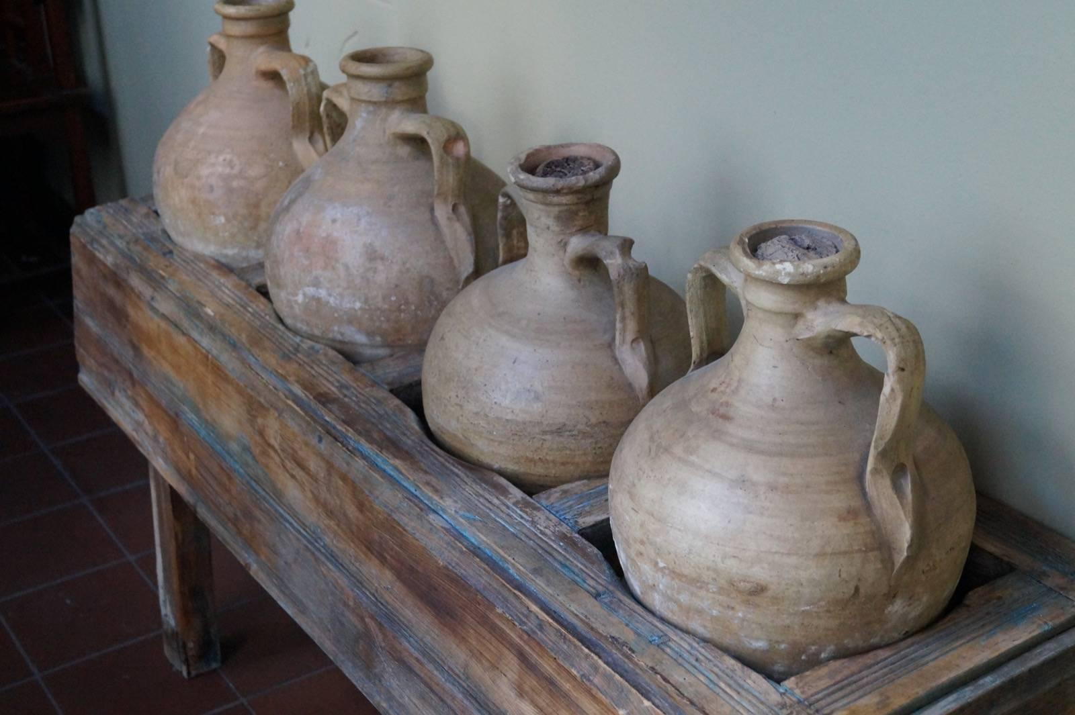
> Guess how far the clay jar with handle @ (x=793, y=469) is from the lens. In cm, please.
Somewhere near 151.6 cm.
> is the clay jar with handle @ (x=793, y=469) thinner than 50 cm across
yes
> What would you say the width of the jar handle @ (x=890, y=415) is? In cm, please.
Close to 3.3 cm.
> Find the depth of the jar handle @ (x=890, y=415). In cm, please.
Looks like 148.2 cm.
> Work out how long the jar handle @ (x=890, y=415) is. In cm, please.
Roughly 21.7 cm at its longest.
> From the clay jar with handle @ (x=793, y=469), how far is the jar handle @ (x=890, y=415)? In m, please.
Just about 0.092 m.
